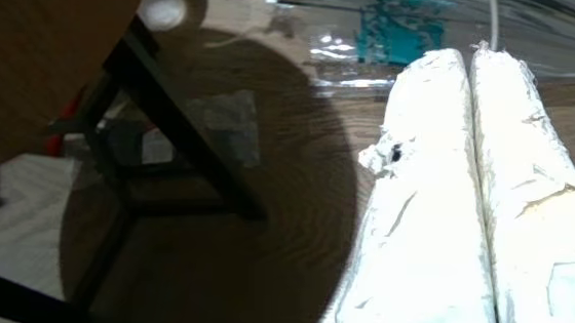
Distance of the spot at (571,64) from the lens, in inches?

29.7in.

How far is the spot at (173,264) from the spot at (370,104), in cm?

28.9cm.

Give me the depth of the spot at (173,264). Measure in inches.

30.5in.

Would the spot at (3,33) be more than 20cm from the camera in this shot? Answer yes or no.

Yes.

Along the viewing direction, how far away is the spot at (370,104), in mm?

796mm.

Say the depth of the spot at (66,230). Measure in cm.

81.6cm.

